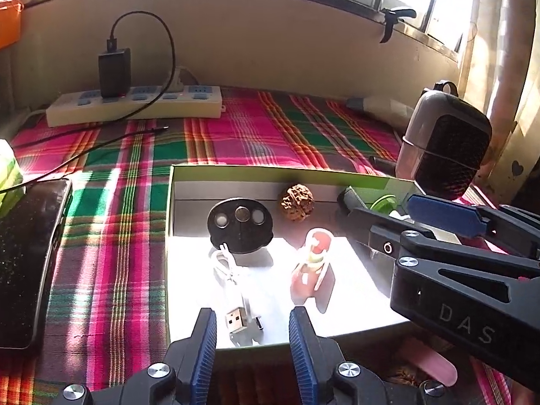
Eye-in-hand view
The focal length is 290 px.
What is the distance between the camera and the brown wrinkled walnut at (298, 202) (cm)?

22.1

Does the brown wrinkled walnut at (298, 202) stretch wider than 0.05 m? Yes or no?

No

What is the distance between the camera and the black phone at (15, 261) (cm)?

15.6

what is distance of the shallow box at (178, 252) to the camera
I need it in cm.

19.7

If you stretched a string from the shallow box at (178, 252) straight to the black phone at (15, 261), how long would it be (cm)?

12.7

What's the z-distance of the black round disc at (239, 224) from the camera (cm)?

20.3

